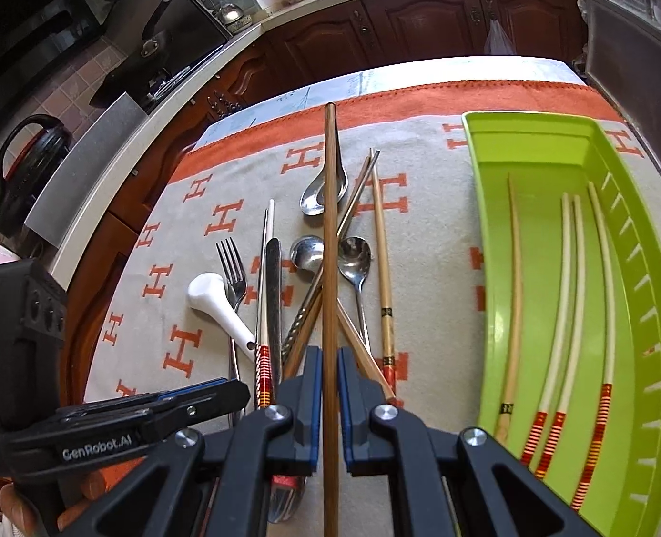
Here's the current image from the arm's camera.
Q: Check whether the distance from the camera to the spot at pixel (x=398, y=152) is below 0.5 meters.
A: yep
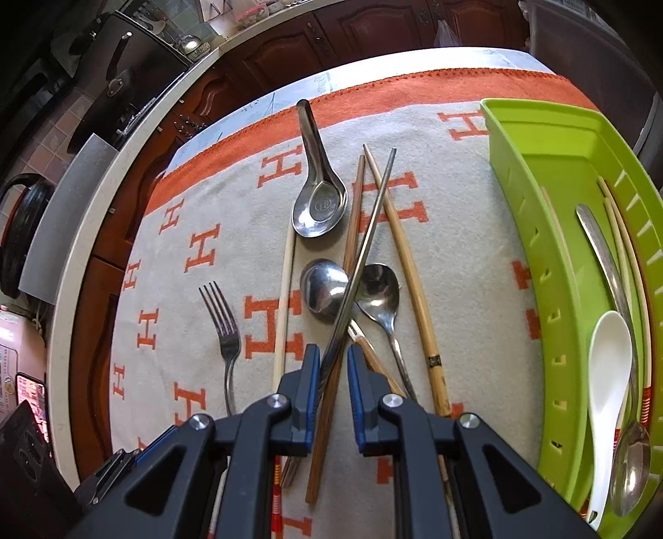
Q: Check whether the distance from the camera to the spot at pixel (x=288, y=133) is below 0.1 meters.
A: nope
